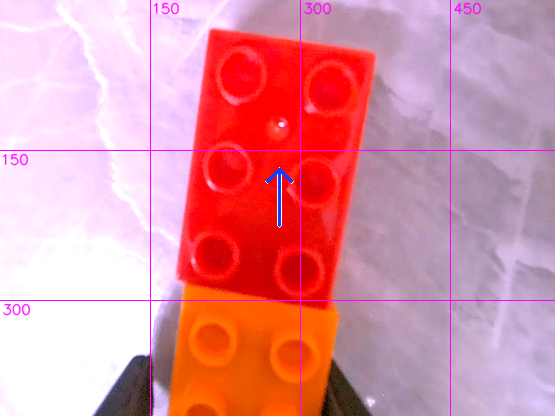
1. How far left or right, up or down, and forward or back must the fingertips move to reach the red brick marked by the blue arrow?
Roughly 0.009 m right, 0.054 m up and 0.002 m forward.
